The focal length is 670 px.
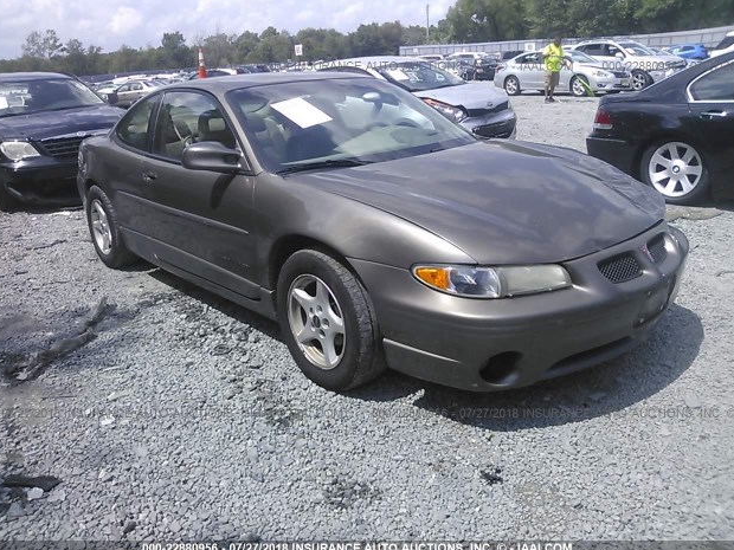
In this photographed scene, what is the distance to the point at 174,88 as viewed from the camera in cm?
461

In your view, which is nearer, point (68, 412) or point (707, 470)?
point (707, 470)

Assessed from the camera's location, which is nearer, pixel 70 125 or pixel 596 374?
pixel 596 374

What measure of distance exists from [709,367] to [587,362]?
87 centimetres

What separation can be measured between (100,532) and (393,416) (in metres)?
1.31

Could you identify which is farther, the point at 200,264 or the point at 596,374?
the point at 200,264

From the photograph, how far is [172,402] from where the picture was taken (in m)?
3.34

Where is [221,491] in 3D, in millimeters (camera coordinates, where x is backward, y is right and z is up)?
(-2644, -574, -858)

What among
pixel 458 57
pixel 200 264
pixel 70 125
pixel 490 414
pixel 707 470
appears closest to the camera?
pixel 707 470

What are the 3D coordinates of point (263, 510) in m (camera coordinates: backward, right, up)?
(-2.53, -0.39, -0.89)

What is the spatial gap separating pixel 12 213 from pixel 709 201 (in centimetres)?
768

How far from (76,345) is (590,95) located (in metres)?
17.7

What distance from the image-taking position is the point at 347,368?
3128 millimetres

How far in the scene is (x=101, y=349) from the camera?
4008mm

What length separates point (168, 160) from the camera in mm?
4331

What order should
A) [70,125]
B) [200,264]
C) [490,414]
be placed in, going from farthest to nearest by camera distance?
[70,125], [200,264], [490,414]

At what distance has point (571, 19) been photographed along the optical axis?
2731 inches

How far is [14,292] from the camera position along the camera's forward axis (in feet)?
17.0

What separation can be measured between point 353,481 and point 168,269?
245cm

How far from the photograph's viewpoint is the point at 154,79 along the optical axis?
111ft

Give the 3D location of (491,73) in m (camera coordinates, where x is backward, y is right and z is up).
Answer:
(-34.79, 6.50, 10.48)

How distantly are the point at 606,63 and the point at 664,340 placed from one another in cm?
1905

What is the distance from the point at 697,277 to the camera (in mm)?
4543
